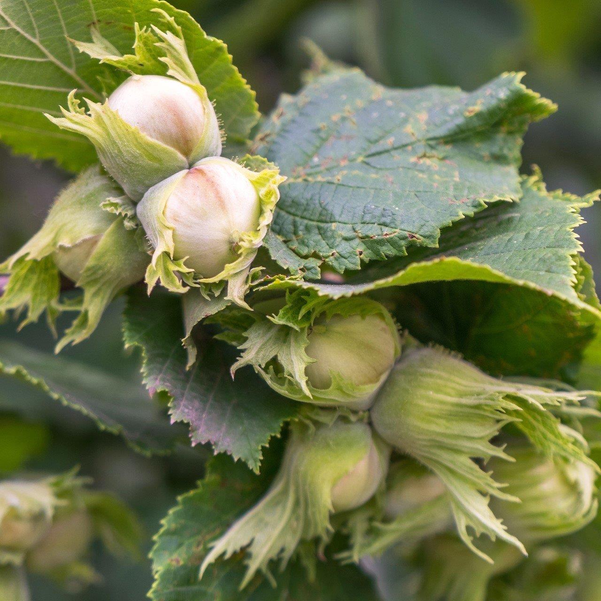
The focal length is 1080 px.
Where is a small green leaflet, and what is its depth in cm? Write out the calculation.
Pixel: (390, 163)
Opposite edges: (282, 192), (554, 108)
Span in the image = sqrt((554 - 282)^2 + (192 - 108)^2) = 285 px
Actual span ≈ 5.6 cm
Depth = focal length * actual span / span in the image = 1080 * 5.6 / 285 = 21.2 cm
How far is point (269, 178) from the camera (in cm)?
18.5
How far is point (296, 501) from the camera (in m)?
0.201
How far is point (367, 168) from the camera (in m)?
0.210
